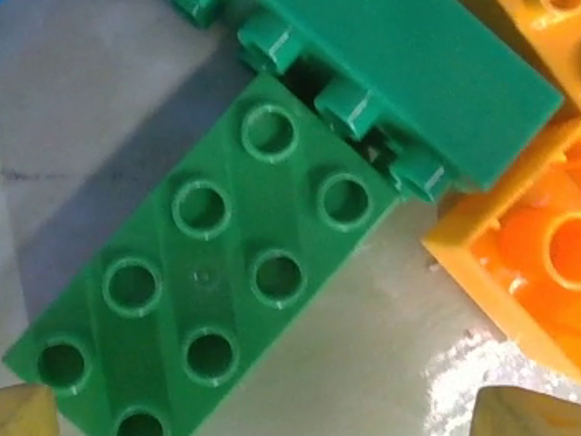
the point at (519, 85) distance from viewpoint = 3.8 inches.
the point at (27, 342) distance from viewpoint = 4.0 inches.
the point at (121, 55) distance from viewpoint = 4.7 inches.
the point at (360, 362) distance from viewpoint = 5.1 inches.
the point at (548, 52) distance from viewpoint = 4.3 inches.
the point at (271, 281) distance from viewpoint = 4.1 inches.
